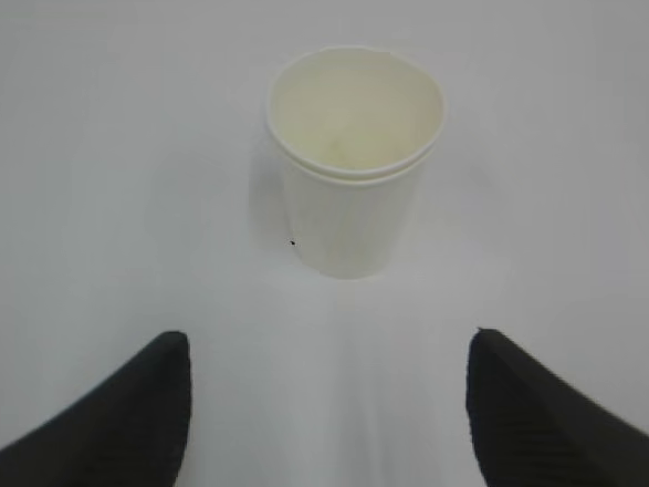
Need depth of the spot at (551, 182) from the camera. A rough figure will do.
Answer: 30 centimeters from the camera.
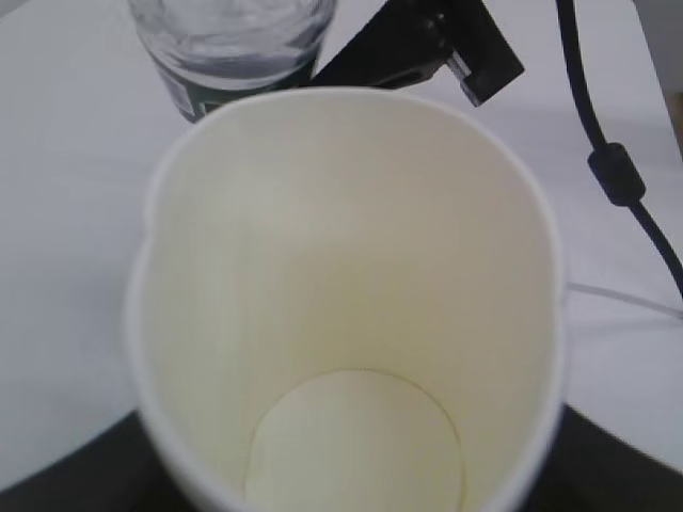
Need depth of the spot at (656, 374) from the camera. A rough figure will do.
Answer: 23 centimeters from the camera.
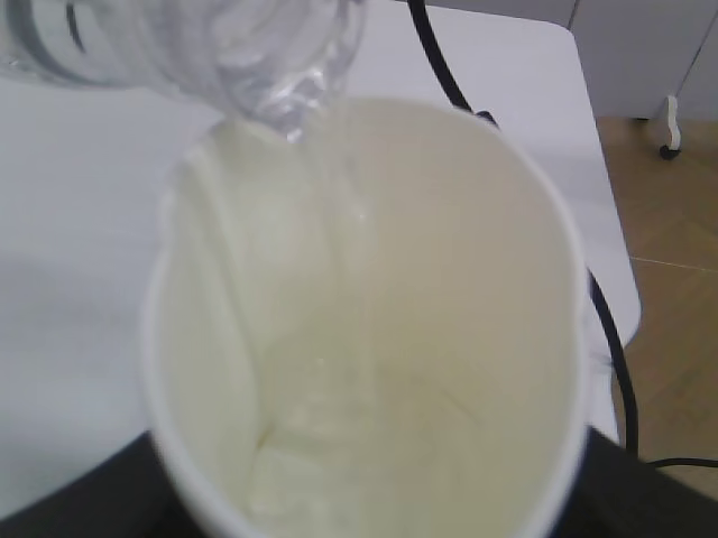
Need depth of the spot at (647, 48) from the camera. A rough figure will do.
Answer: 118 centimeters from the camera.
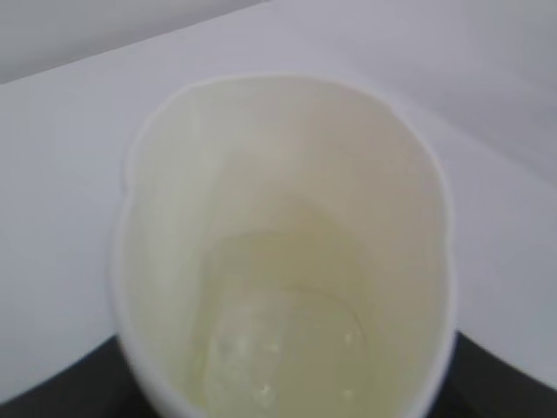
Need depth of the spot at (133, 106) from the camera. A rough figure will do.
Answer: 31 centimeters from the camera.
